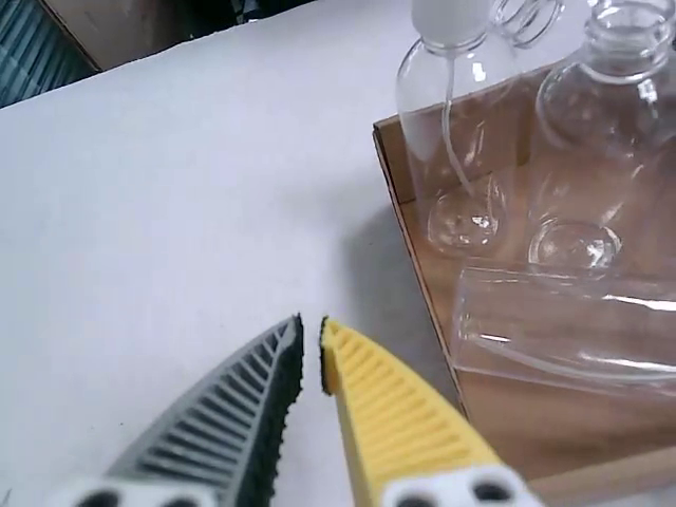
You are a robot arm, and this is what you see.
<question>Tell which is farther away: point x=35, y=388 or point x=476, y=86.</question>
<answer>point x=35, y=388</answer>
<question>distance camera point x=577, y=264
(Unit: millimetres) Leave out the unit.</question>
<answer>209</answer>
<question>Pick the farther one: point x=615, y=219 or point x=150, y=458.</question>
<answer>point x=615, y=219</answer>
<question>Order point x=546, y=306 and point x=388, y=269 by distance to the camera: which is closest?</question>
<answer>point x=546, y=306</answer>
